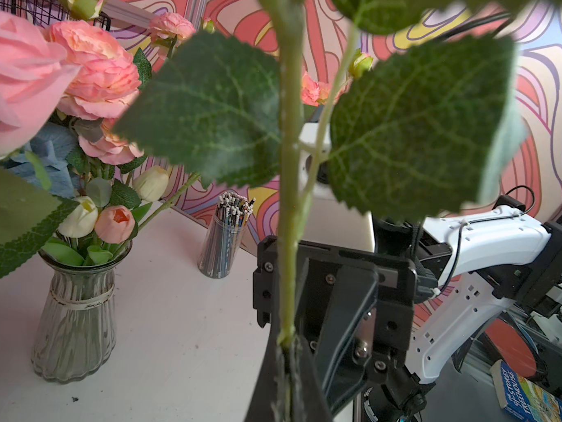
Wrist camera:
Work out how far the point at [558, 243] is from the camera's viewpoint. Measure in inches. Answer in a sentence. Its depth is about 14.0 inches.
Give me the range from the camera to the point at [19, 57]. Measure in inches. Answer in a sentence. I'd estimate 4.0 inches.
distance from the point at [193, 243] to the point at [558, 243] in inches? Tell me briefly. Roughly 28.4 inches.
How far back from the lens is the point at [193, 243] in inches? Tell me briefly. Around 29.7 inches.
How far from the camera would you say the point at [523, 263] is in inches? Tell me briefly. 15.0 inches, roughly.
